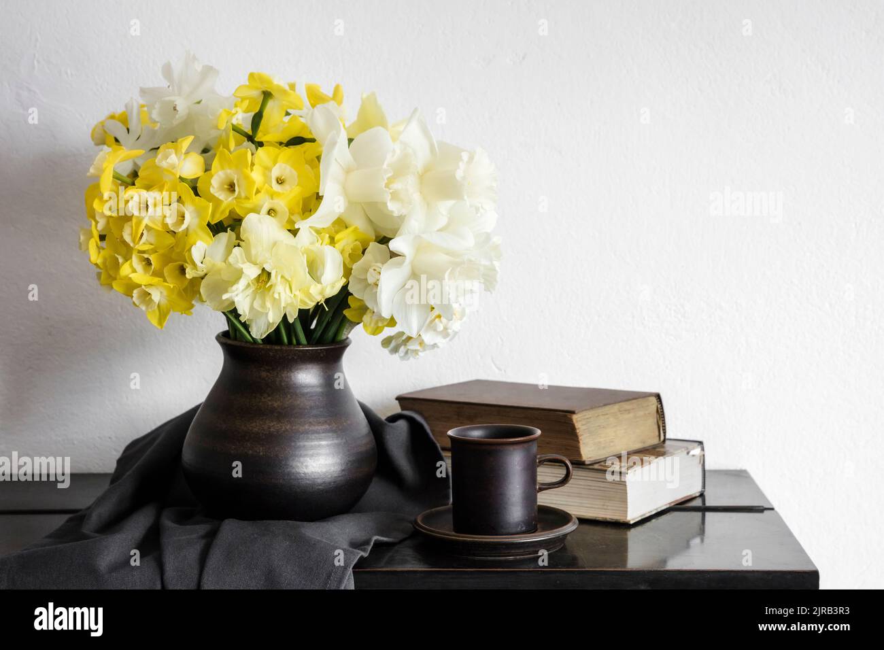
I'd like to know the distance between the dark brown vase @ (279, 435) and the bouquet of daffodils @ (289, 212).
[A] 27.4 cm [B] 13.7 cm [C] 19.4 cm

C

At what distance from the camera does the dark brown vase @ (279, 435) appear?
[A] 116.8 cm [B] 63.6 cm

A

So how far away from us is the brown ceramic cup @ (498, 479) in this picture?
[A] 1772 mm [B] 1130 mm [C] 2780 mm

B

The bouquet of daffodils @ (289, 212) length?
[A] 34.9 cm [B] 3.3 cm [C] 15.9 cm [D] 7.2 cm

A

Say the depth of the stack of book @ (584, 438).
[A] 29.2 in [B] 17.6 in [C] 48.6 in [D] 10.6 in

C

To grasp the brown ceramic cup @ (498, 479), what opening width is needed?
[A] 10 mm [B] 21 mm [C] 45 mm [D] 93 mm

D

